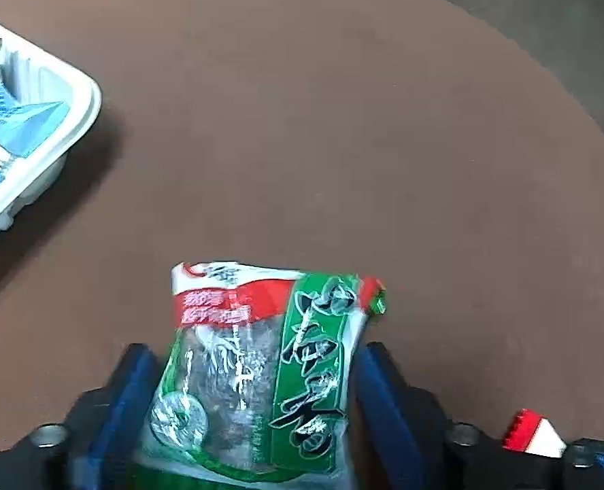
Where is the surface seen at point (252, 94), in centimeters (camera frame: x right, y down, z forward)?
(-2.2, -7.0, 18.5)

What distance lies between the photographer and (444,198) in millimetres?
160

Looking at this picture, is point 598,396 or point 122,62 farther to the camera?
point 122,62

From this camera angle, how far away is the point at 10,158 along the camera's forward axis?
0.455 feet

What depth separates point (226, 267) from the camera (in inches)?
5.31

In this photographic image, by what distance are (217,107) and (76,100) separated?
65mm

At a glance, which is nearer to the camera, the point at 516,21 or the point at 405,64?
the point at 405,64

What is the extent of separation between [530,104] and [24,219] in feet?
0.817

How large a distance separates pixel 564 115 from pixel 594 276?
0.089m

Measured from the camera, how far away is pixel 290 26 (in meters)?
0.208

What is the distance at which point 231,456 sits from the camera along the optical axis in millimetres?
106

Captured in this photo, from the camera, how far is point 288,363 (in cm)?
11.8

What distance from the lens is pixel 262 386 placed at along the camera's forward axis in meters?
0.115

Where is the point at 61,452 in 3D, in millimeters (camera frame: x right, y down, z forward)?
(-45, 41, 64)

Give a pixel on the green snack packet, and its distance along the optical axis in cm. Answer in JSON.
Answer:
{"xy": [261, 389], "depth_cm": 11.5}

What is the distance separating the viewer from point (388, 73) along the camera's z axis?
0.629ft

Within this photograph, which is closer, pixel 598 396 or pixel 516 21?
pixel 598 396

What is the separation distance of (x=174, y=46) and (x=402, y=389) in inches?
7.89
